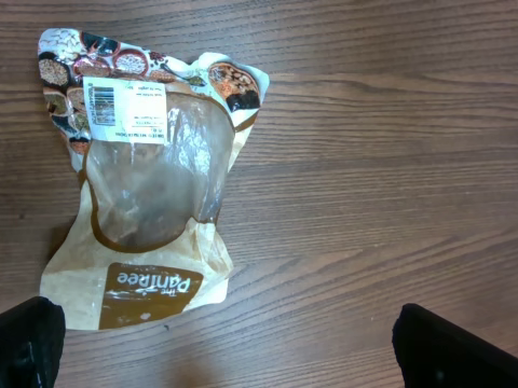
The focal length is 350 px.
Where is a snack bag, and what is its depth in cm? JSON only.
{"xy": [153, 113], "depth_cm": 21.9}
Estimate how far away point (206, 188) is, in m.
0.249
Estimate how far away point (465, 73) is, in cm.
32.3
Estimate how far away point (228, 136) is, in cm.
24.9
